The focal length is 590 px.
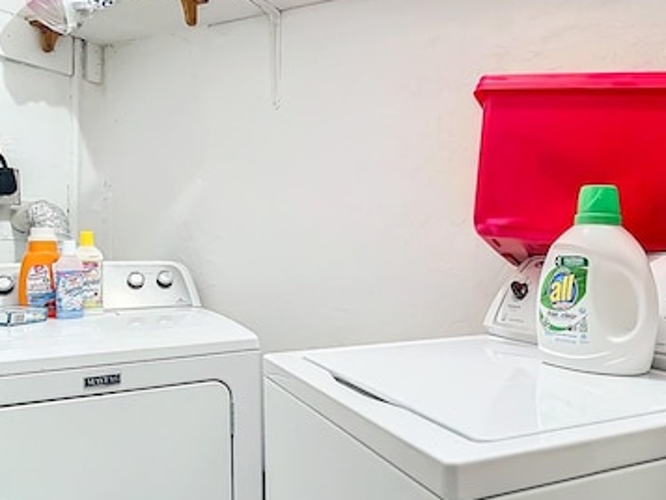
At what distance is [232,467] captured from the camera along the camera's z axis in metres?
1.41

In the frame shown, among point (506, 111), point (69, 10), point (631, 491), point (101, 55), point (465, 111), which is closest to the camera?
point (631, 491)

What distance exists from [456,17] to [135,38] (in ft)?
4.12

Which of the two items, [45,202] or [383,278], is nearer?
[383,278]

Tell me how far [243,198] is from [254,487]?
3.06 ft

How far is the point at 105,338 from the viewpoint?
142 centimetres

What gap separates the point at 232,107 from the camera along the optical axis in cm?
202

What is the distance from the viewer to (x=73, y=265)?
5.84 ft

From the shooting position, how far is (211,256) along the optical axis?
206 centimetres

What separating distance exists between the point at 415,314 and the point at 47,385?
0.91m

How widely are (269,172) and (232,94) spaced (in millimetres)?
315

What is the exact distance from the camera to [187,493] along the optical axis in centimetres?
135

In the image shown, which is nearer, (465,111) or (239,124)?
(465,111)

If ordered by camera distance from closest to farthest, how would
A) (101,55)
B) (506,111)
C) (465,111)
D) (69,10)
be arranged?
(506,111)
(465,111)
(69,10)
(101,55)

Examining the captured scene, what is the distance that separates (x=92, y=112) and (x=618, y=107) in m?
1.95

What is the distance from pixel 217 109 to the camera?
6.74 feet

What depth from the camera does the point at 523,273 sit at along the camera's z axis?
120 cm

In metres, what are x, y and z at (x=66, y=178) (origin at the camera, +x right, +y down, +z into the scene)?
(-0.99, -0.27, 2.30)

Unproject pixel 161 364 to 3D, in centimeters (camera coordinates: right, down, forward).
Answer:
(-37, 25, 134)

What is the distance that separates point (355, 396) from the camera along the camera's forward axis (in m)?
0.76

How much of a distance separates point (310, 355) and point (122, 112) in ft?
5.40

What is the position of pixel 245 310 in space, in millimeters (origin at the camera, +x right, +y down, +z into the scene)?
(-283, 201, 1974)

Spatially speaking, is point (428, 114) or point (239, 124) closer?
point (428, 114)
